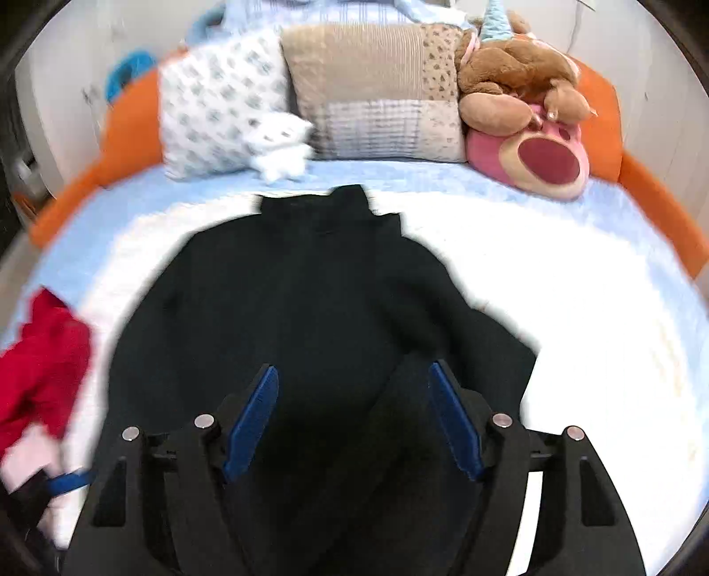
<question>Which is the closer of the two, the surface at (376,200) or the surface at (253,390)?</question>
<answer>the surface at (253,390)</answer>
<question>What's the camera depth reading for the patchwork pillow seen at (376,89)? Measure in m.</question>
<answer>0.397 m</answer>
<question>The patterned pillow seen at (217,102) is how far from the surface at (567,297)? Measure in m.</question>
<answer>0.711 m</answer>
<question>I want to know how far the pink plush seen at (535,160) is from the camera. Measure in m.</question>
<answer>0.416 m</answer>
